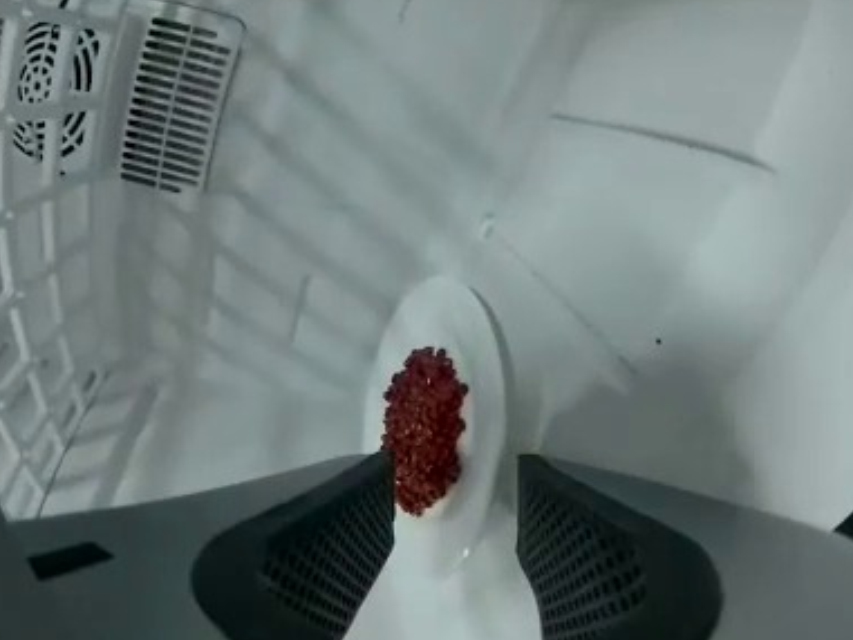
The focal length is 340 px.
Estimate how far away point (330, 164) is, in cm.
17.1
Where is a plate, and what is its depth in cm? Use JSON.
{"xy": [471, 374], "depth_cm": 13.9}
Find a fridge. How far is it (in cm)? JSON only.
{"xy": [742, 180], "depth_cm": 6.8}
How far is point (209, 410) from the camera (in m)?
0.194
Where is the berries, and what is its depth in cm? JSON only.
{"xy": [428, 421], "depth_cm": 15.2}
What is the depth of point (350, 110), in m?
0.159
